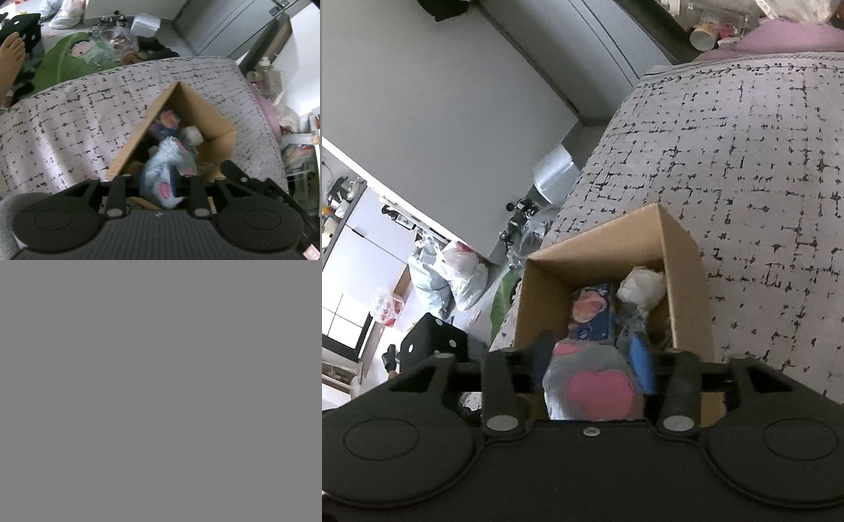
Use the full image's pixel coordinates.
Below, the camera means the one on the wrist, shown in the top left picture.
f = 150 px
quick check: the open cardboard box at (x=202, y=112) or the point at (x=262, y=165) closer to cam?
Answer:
The open cardboard box at (x=202, y=112).
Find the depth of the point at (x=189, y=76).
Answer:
~39.1 cm.
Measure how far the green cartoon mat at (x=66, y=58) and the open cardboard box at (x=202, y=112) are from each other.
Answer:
~89.4 cm.
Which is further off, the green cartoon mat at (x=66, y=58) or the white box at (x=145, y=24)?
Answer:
The white box.
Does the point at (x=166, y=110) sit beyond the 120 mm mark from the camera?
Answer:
Yes.
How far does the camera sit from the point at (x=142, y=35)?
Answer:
~97.3 cm.
